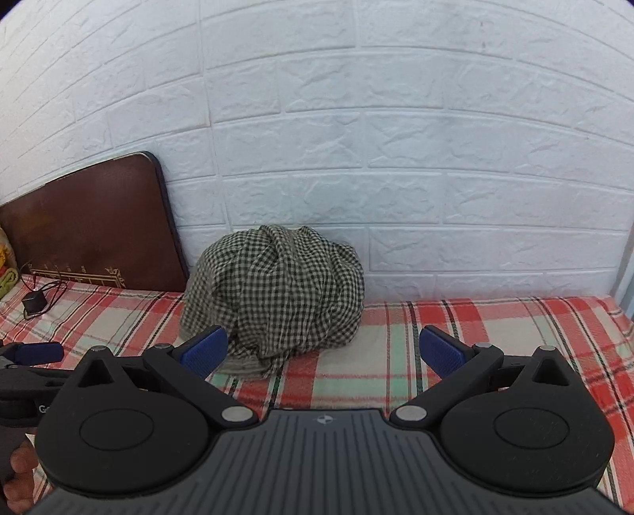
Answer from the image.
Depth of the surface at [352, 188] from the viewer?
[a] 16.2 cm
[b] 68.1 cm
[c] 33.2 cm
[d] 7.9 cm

[c] 33.2 cm

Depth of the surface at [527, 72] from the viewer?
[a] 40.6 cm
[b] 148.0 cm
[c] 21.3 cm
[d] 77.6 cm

[c] 21.3 cm

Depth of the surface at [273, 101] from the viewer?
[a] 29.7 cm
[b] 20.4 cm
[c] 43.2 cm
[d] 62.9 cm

[a] 29.7 cm

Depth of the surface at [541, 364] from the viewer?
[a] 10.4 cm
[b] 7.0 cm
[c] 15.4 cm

[b] 7.0 cm

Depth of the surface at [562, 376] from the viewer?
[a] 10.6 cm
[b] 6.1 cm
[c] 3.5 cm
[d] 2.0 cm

[b] 6.1 cm

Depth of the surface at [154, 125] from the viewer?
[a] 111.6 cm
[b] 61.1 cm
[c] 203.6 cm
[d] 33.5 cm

[d] 33.5 cm

